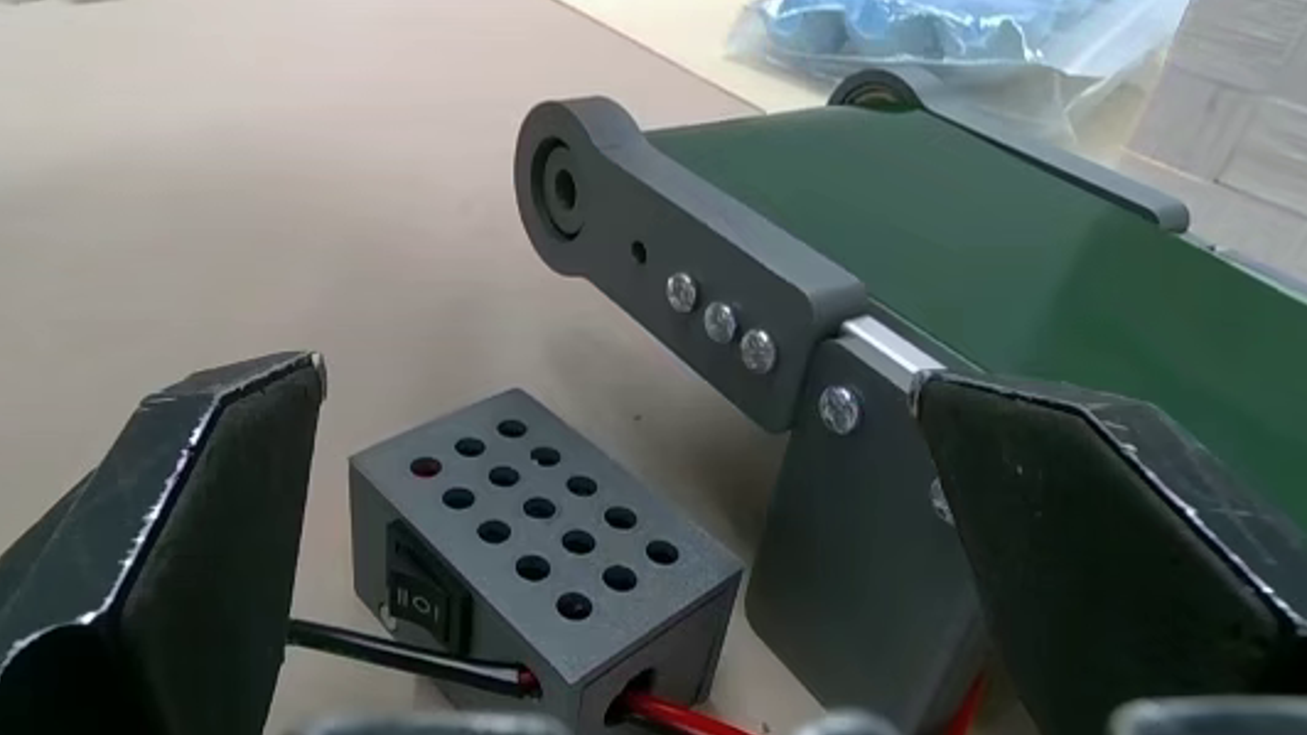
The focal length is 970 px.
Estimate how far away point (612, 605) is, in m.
0.149
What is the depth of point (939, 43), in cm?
44.0
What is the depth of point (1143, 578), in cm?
6.7
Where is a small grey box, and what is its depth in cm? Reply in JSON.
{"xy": [507, 544], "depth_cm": 15.8}
